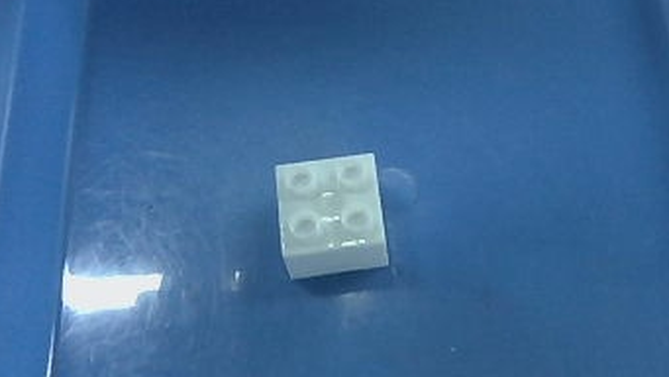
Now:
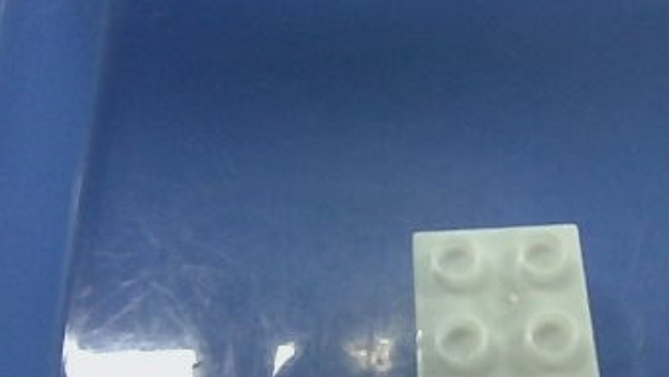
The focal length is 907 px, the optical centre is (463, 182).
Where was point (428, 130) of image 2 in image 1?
[296, 66]
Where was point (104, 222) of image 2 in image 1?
[92, 124]
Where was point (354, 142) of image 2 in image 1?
[248, 74]
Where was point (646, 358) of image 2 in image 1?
[417, 201]
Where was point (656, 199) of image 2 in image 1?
[434, 109]
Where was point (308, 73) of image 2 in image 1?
[221, 29]
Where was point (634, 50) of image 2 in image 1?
[433, 14]
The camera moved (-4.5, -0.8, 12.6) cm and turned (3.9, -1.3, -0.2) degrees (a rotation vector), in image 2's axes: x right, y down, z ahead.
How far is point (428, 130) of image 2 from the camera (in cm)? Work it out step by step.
Match in image 1: (296, 66)
Lens distortion: small
With the camera's turn undone = (296, 66) rotated by (-3.9, 1.3, 0.2) degrees = (318, 128)
Disparity in x = 318 - 428 = -110 px
Pixels from centre = 318 - 463 = -145 px
Depth = (focal length * move right - pixels from centre * move ahead) / disparity = (907 * (-4.5) - (-145) * 12.6) / (-110) = (-4081.5 - (-1827)) / (-110) = -2254.5 / (-110) = 20.5 cm
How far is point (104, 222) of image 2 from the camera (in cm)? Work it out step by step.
Match in image 1: (92, 124)
Lens distortion: small
With the camera's turn undone = (92, 124) rotated by (-3.9, 1.3, 0.2) degrees = (117, 185)
Disparity in y = 185 - 222 = -37 px
Pixels from centre = 185 - 182 = 3 px
Depth = (focal length * move down - pixels from centre * move ahead) / disparity = (907 * (-0.8) - 3 * 12.6) / (-37) = (-725.6 - 37.8) / (-37) = -763.4 / (-37) = 20.6 cm
